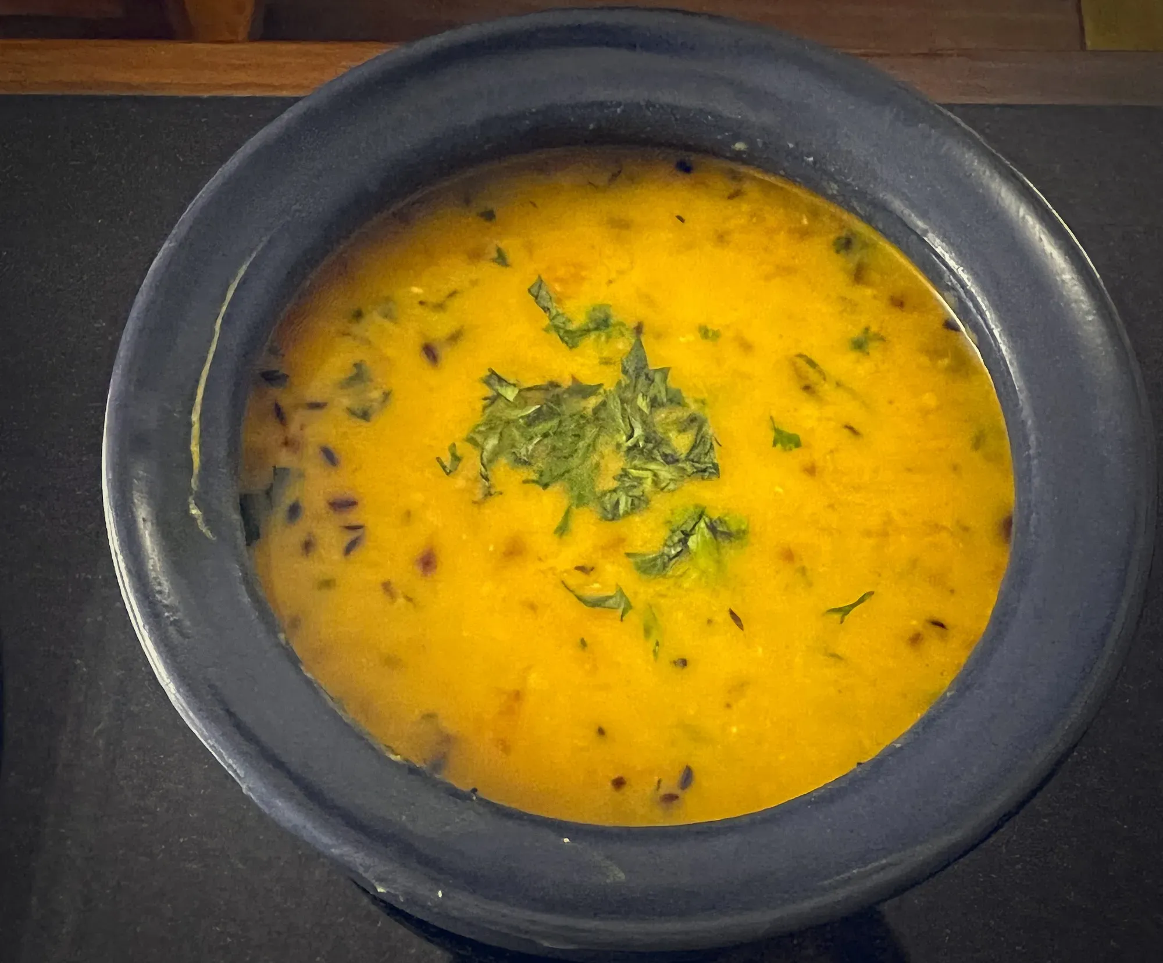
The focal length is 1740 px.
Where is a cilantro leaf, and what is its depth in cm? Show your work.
Pixel: (689, 541)
Endpoints: (634, 566), (744, 519)
Size in pixels = √((744 - 634)² + (566 - 519)²) = 120 px
True size ≈ 2.1 cm
Distance from the camera = focal length · true size / size in pixels = 1740 · 2.1 / 120 = 30.4 cm
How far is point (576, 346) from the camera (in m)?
0.320
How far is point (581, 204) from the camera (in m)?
0.327
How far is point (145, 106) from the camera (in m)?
0.372
